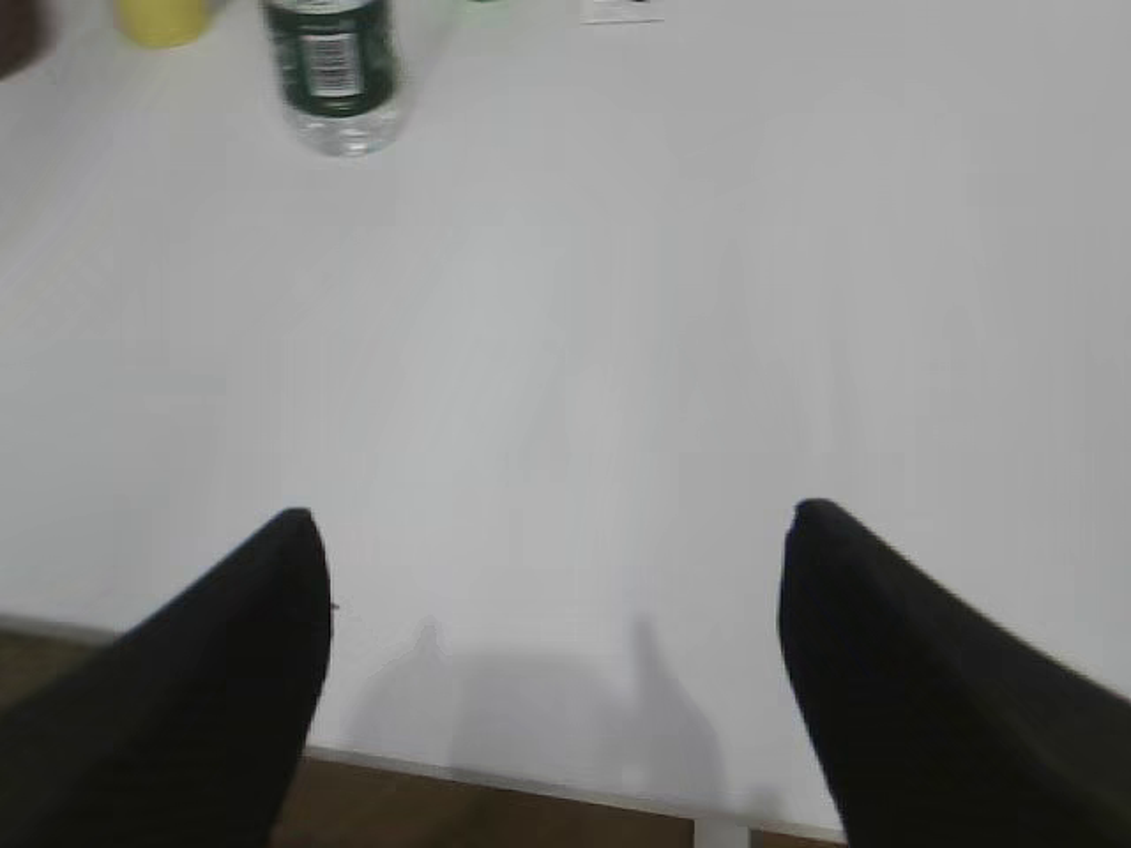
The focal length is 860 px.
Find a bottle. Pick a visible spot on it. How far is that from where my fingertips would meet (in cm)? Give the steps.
Where the fingertips would meet: pixel (560, 573), depth ≈ 12.1 cm
Bottle: pixel (336, 57), depth ≈ 38.5 cm
Ahead = object depth - fingertip depth = 38.5 - 12.1 = 26.4 cm
Right of the fingertips ≈ -10.1 cm
Down from the fingertips ≈ -17.3 cm
Distance = √(ahead² + right² + down²) = √(26.4² + (-10.1)² + (-17.3)²) = 33.1 cm
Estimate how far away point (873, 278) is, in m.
0.373
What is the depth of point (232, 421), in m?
0.320
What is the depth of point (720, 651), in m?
0.275
